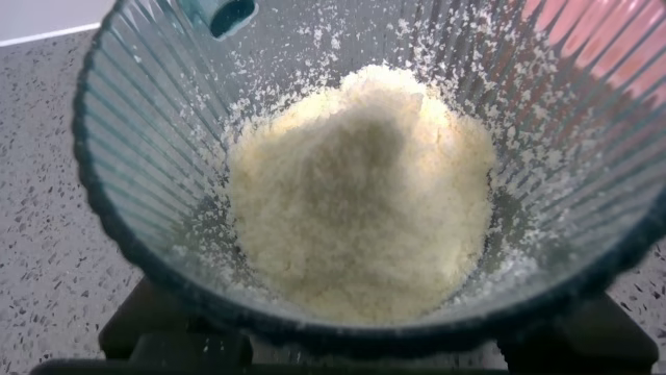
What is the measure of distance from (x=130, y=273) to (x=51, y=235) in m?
0.055

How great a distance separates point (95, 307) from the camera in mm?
150

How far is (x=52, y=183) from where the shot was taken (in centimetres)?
18.6

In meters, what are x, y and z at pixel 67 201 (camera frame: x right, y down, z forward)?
(-0.140, 0.008, 0.179)

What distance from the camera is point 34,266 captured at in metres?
0.164

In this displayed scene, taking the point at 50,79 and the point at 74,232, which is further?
the point at 50,79

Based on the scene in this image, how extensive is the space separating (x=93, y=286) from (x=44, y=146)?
0.105 metres

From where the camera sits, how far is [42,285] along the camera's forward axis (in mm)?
158

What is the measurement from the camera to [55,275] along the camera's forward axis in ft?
0.525

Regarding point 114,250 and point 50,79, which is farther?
point 50,79

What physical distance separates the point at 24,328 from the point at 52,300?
15 millimetres

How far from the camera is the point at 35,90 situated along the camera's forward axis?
0.226 m

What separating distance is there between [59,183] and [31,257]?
0.137 ft

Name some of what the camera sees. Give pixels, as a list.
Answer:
- cup wall (136, 135)

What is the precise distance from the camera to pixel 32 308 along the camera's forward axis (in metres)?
0.154

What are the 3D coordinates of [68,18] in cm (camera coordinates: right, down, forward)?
(-18.9, -12.3, 24.3)

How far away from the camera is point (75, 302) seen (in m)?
0.152
